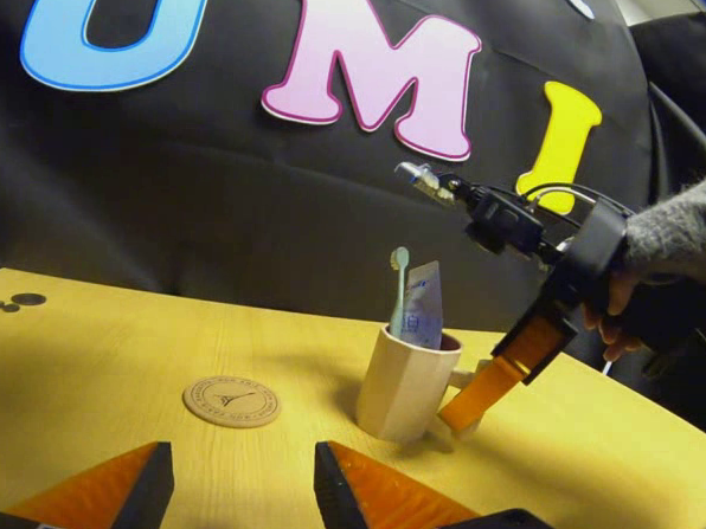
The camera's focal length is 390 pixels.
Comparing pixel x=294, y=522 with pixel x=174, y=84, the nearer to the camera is pixel x=294, y=522.
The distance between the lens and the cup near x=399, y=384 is 288 millimeters.
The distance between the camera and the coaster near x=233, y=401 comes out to 290 millimeters.
